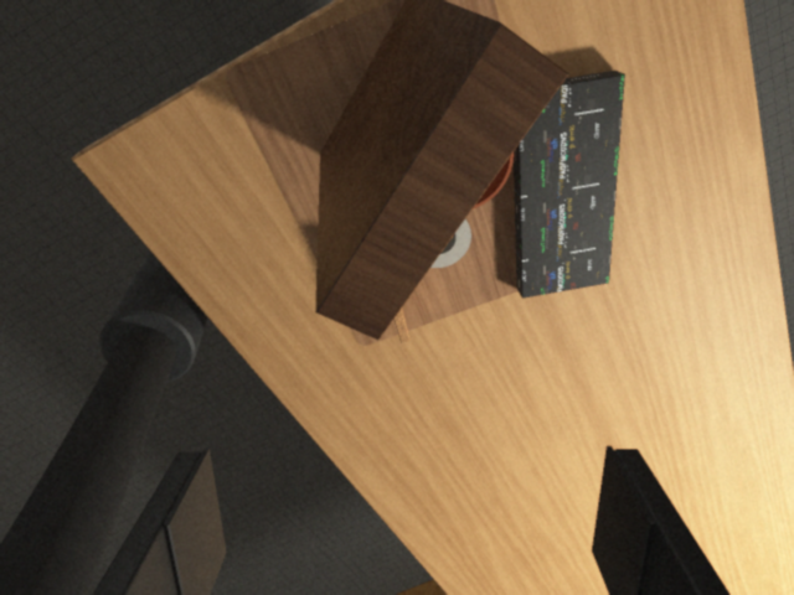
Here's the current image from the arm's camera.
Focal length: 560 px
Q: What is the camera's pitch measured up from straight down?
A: approximately 32°
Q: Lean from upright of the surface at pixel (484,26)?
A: approximately 0°
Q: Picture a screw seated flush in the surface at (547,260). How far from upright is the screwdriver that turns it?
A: approximately 0°
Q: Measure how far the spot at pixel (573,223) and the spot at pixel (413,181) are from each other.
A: approximately 33.0 cm
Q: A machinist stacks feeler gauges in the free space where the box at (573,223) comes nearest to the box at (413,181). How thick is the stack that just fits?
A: approximately 7.7 cm
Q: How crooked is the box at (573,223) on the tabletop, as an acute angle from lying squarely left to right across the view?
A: approximately 82°
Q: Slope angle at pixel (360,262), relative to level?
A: approximately 0°
